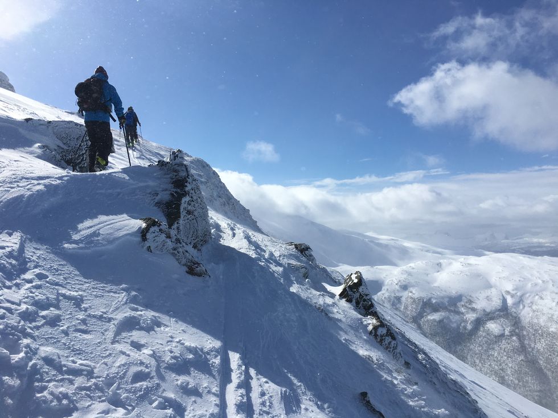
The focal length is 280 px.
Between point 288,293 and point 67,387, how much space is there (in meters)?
8.09

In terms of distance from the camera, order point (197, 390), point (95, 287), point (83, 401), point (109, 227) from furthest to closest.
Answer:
point (109, 227) > point (95, 287) > point (197, 390) > point (83, 401)

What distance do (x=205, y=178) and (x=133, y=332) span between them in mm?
28195

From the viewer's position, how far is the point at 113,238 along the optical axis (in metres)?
8.05

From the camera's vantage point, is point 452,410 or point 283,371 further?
point 452,410

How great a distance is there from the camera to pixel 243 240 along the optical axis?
1562 centimetres

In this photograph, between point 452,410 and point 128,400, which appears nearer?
point 128,400

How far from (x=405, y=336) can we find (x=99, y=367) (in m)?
16.6

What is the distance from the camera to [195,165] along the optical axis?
35219 mm

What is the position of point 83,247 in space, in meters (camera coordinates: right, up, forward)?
(-5.14, -1.02, 7.29)

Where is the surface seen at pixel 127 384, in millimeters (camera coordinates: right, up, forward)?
(-2539, -2955, 4648)

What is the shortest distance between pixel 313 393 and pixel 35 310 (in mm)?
6188

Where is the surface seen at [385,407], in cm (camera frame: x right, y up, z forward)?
(313, -587, 817)

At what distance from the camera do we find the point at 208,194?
26938mm

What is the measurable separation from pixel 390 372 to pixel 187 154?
34996 millimetres

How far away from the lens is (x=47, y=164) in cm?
1223

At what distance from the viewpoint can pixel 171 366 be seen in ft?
17.8

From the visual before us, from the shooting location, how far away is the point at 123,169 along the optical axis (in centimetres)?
1215

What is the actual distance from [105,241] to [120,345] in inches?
141

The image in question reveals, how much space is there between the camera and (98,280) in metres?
6.57

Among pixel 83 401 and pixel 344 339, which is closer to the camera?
pixel 83 401

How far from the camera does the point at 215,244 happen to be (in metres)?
13.5

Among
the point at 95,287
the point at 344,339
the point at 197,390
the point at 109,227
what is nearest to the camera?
the point at 197,390
